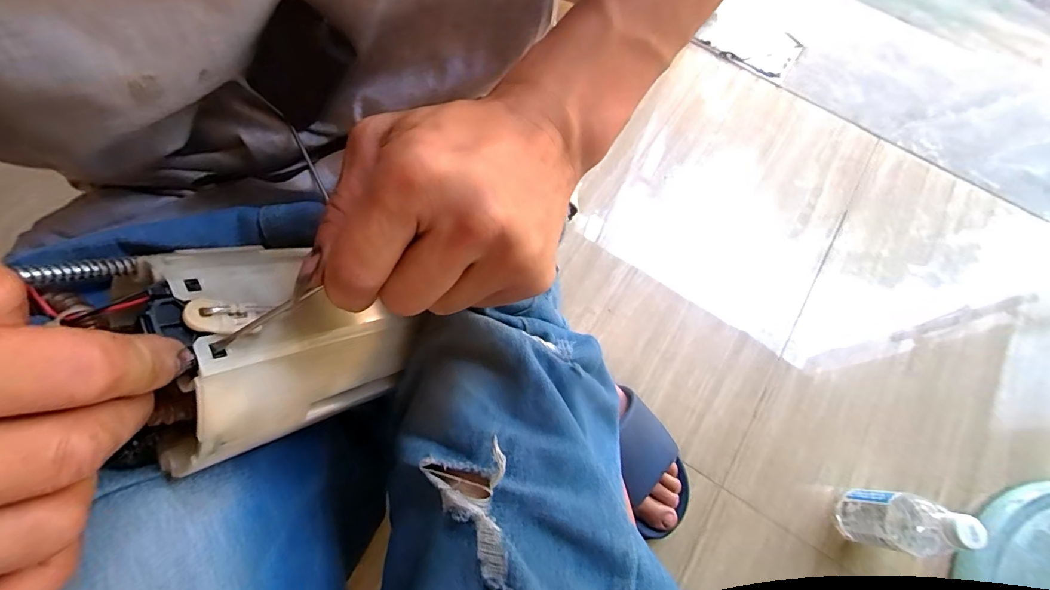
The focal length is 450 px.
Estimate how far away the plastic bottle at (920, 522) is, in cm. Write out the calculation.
Opposite edges: (835, 506), (987, 542)
Physical span ≈ 17.2 cm
Span in the image = √((987 - 835)² + (542 - 506)²) = 156 px
Depth = focal length · physical span / span in the image = 450 · 17.2 / 156 = 49.6 cm
